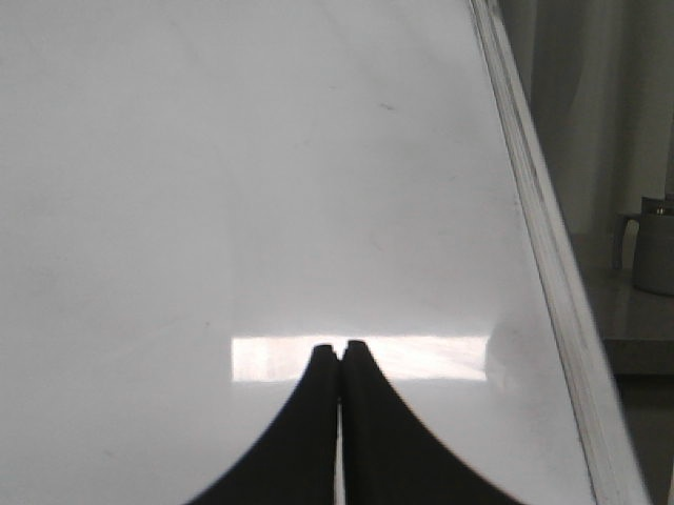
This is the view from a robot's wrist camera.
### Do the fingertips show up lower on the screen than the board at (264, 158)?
Yes.

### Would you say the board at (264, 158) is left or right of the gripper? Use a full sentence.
With respect to the fingers, the board at (264, 158) is located on the left.

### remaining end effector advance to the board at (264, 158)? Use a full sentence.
The approach-axis offset between the TCP and the board at (264, 158) is 207 mm.

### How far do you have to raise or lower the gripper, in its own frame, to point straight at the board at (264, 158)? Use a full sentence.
In the gripper's frame, the board at (264, 158) sits relative to its pointing line, up or down, at 10 mm up.

